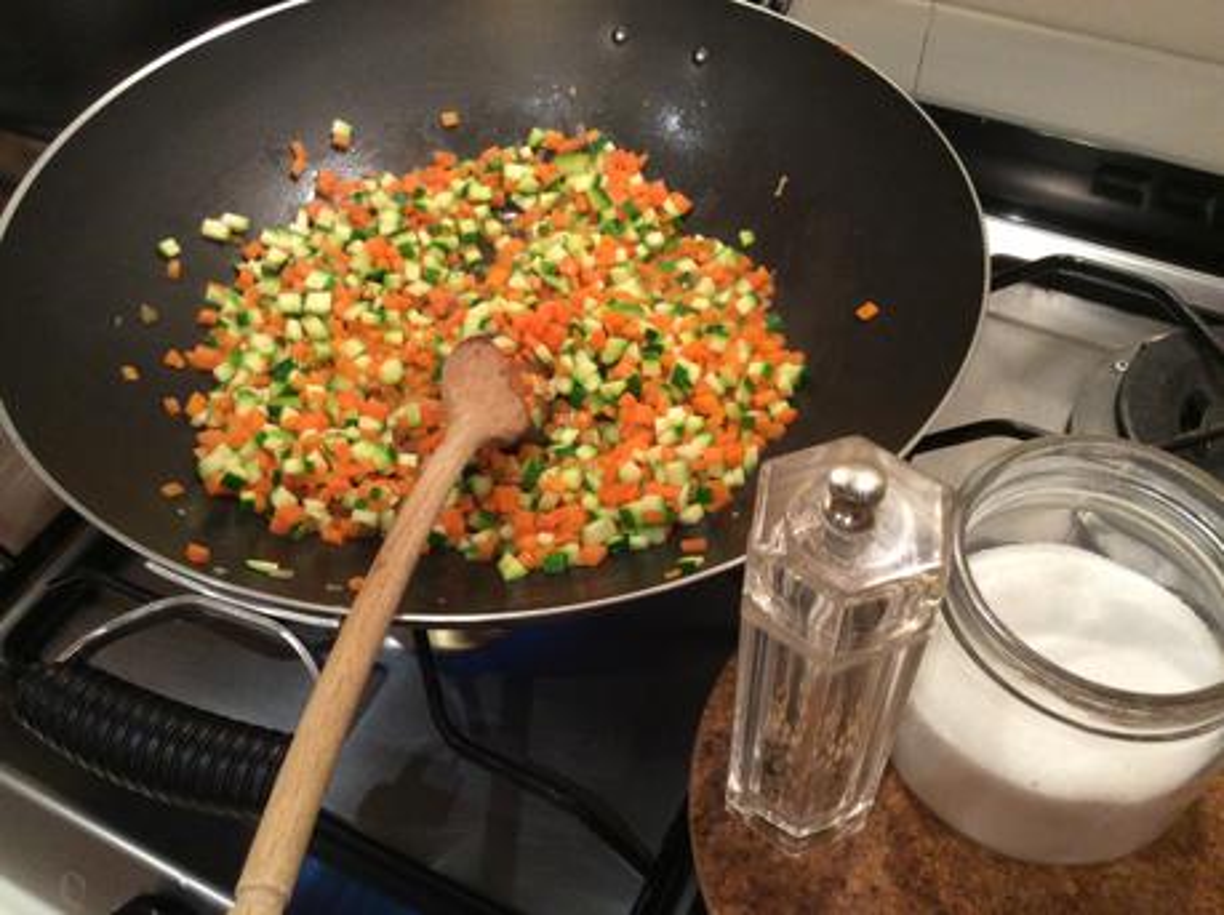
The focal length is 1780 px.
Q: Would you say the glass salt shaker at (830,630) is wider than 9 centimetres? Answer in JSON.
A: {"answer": false}
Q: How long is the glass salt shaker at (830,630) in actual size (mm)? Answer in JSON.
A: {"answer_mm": 115}
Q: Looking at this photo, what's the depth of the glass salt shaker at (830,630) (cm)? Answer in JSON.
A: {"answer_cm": 48.6}
